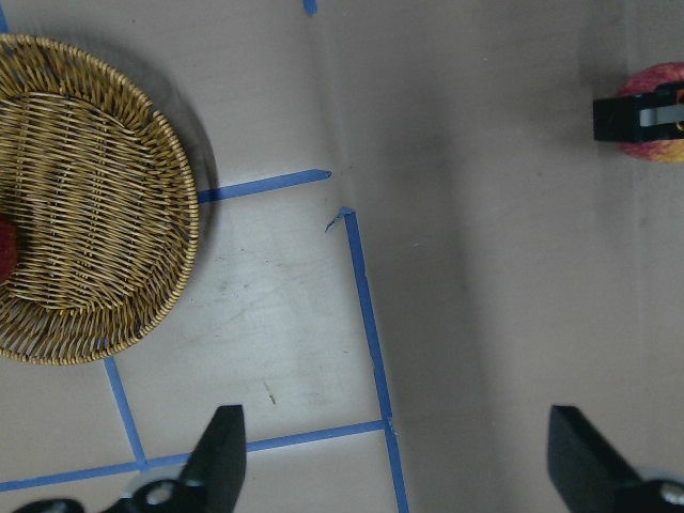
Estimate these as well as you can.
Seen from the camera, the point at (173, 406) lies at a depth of 46 centimetres.
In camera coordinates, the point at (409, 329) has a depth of 44 centimetres.
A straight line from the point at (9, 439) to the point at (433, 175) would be 46 centimetres long.
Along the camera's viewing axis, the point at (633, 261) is 43 centimetres out.
